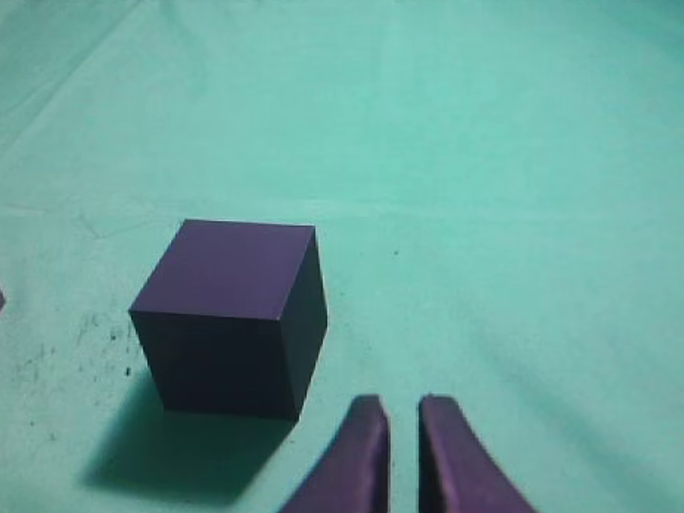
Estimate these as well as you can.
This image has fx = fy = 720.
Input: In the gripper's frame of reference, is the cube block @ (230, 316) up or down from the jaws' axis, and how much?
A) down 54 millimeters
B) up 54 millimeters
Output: A) down 54 millimeters
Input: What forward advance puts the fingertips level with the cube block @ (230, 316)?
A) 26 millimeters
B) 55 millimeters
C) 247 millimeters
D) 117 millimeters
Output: D) 117 millimeters
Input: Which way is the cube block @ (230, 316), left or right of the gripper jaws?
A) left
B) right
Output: A) left
